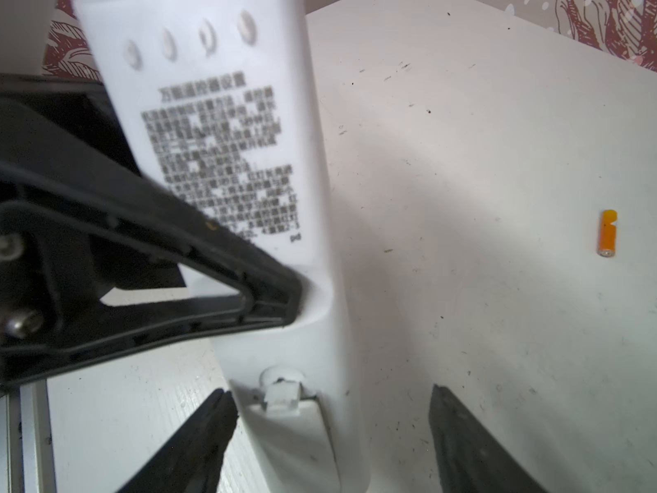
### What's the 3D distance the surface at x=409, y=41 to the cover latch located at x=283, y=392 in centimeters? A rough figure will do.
49

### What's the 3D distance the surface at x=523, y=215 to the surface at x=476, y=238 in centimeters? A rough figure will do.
5

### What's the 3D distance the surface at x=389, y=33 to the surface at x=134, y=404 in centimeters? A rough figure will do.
54

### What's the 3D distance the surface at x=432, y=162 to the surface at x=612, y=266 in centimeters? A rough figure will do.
17

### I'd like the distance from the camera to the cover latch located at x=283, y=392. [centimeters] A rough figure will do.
9

